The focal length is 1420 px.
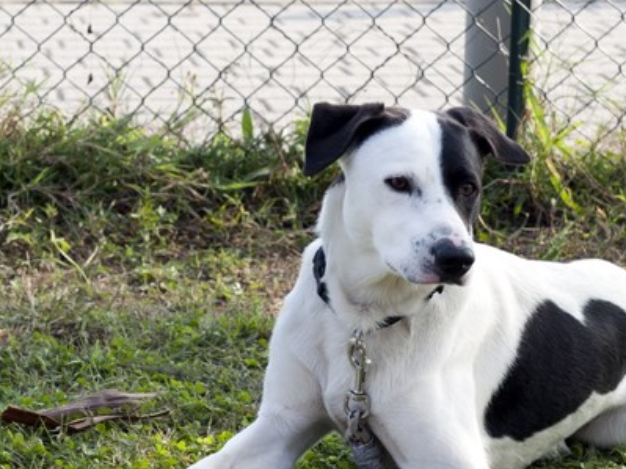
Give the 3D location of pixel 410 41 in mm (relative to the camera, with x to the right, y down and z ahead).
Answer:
(550, -1092, 7982)

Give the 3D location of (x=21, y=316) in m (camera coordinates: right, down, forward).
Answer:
(-0.87, 0.24, 4.30)

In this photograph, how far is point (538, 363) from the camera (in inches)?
130

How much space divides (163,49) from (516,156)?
4.96 meters

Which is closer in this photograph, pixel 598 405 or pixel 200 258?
pixel 598 405

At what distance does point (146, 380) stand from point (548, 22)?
4.90m

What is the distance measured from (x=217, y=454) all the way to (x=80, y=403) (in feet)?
2.29

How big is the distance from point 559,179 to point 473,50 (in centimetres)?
58

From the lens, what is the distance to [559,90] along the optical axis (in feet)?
22.1

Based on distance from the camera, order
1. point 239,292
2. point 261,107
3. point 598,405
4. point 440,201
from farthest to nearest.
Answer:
1. point 261,107
2. point 239,292
3. point 598,405
4. point 440,201

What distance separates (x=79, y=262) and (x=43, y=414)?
1221 mm

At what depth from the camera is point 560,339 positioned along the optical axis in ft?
11.0

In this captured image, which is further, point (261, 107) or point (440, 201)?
point (261, 107)

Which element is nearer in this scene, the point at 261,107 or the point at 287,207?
the point at 287,207

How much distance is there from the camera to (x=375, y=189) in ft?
9.62

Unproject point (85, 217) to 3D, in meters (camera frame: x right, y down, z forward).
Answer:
(-0.77, -0.06, 4.89)

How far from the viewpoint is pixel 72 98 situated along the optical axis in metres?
6.59

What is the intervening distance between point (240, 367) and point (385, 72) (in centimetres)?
333

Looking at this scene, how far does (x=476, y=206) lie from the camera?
10.0ft

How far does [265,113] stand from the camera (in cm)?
634

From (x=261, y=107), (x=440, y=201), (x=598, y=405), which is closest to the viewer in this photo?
(x=440, y=201)

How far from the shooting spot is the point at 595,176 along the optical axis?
5.07 m

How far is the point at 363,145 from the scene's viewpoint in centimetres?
301
